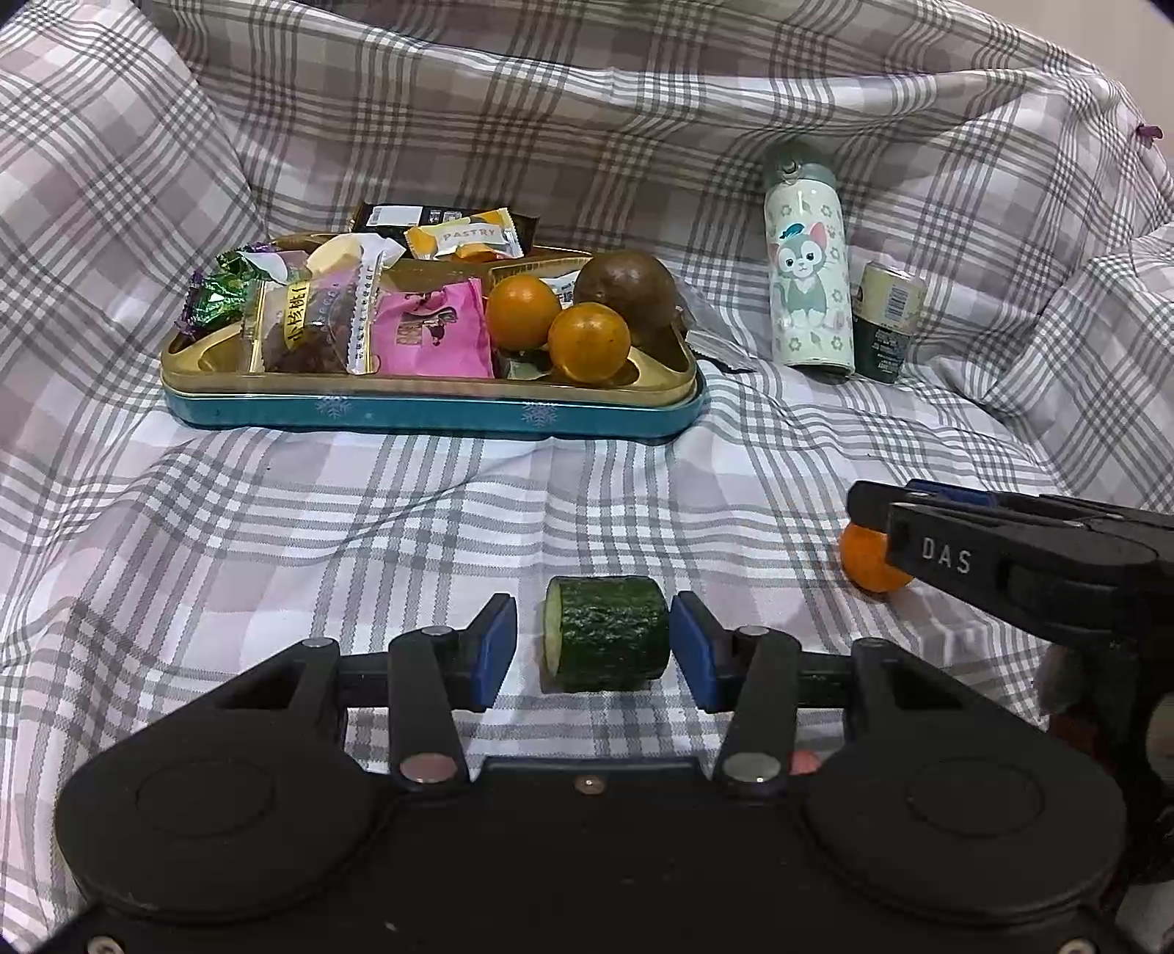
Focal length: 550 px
Question: Turning the camera which way, left or right, would succeed in moving the teal tin tray seen at (299, 412) toward the centre of the frame?
Answer: left

Question: To centre the plaid cloth seen at (165, 555) in view, should the wrist camera pan right or left?
Answer: left

